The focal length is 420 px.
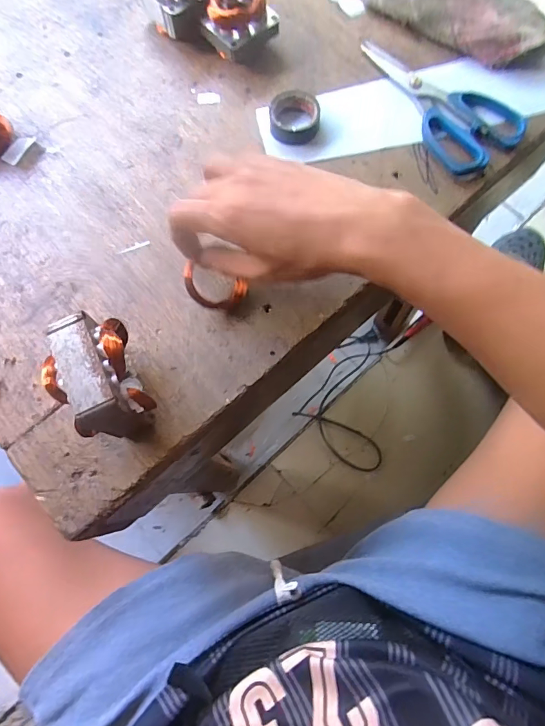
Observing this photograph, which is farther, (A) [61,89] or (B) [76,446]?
(A) [61,89]

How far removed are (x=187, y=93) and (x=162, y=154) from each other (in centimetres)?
7.7

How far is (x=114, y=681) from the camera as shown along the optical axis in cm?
38.8

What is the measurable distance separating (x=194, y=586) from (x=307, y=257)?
1.223 feet

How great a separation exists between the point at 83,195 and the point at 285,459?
0.567 meters

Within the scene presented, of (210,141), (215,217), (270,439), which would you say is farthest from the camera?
(270,439)

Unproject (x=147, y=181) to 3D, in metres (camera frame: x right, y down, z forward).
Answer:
(-0.117, -0.169, 0.394)

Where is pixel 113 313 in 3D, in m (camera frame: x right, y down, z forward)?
(-0.135, -0.042, 0.358)

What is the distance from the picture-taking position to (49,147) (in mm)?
407

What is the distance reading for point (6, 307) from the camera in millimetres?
361

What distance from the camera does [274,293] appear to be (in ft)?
1.176

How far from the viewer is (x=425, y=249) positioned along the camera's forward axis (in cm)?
23.9

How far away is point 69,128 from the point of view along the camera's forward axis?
0.413 metres

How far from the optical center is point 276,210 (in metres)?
0.262

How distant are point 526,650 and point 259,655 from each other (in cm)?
22.1

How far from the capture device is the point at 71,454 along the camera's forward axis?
0.326m

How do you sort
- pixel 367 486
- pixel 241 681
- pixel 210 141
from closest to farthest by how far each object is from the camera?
pixel 241 681 → pixel 210 141 → pixel 367 486

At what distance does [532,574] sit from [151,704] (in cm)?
34.5

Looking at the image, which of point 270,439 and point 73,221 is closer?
point 73,221

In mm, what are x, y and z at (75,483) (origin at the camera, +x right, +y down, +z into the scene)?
(-149, 91, 320)

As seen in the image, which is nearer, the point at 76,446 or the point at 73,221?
the point at 76,446

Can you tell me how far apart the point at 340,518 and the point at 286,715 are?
491 millimetres

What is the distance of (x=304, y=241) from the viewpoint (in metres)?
0.257
